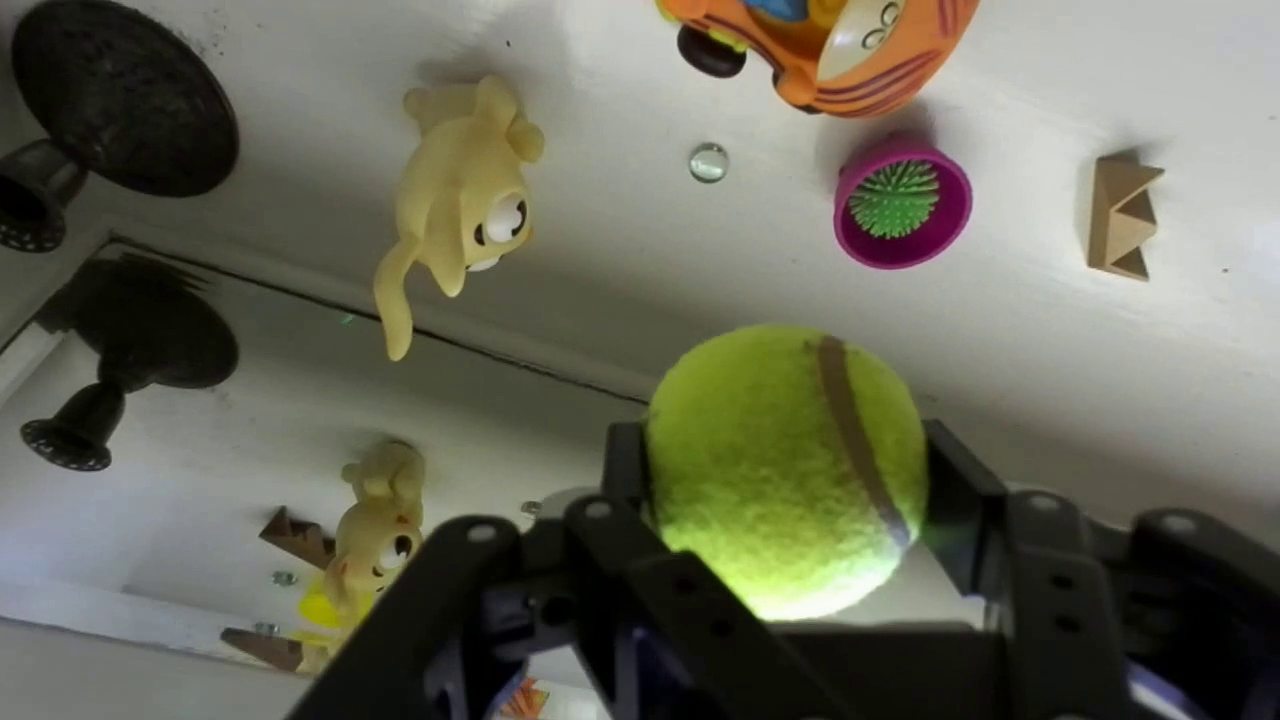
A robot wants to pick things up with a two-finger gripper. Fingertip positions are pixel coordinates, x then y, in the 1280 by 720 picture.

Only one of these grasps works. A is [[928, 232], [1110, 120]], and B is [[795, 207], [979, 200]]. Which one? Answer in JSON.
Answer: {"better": "B", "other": "finger_hits_object"}

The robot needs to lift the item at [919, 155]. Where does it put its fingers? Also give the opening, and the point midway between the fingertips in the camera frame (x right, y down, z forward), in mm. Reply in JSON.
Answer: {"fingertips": [[809, 217], [980, 147]], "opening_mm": 81, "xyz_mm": [117, -86, 346]}

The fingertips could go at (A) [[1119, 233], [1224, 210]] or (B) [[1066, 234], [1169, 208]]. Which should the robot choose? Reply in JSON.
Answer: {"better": "B", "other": "finger_hits_object"}

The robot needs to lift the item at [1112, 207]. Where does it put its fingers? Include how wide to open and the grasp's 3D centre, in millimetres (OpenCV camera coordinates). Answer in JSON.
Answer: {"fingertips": [[1065, 233], [1170, 209]], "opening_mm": 46, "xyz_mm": [232, -70, 359]}

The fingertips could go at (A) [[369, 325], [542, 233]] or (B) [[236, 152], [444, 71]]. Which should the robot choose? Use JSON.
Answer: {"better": "A", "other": "misses"}

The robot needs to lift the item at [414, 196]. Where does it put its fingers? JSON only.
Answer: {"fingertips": [[335, 256], [529, 262]]}

